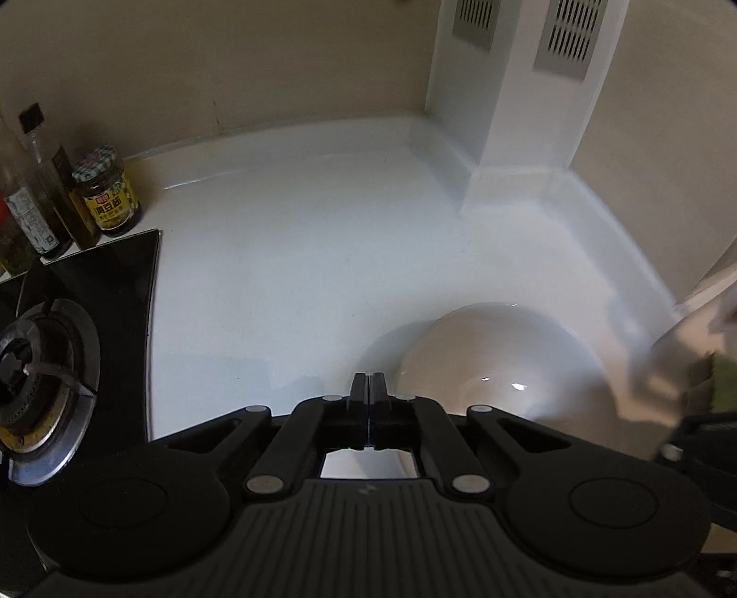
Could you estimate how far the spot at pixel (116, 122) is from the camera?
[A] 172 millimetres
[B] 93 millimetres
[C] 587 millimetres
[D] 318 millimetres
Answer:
D
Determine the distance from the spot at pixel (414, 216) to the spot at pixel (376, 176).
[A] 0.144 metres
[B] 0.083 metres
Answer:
B
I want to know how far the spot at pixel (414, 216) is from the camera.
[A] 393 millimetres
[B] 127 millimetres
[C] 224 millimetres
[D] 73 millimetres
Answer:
A
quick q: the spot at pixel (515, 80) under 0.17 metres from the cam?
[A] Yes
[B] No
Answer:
B
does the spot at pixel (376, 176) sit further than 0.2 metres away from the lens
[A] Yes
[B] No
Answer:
A
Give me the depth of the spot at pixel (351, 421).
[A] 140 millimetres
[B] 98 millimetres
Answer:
B
